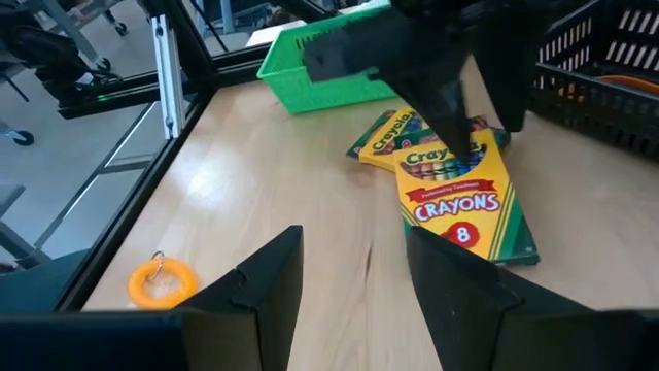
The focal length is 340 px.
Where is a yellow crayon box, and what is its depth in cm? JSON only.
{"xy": [456, 195], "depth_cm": 21.7}
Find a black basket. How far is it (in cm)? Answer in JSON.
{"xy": [600, 42], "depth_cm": 28.0}
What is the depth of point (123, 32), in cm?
387.6
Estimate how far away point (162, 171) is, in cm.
37.4
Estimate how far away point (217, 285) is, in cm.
6.5
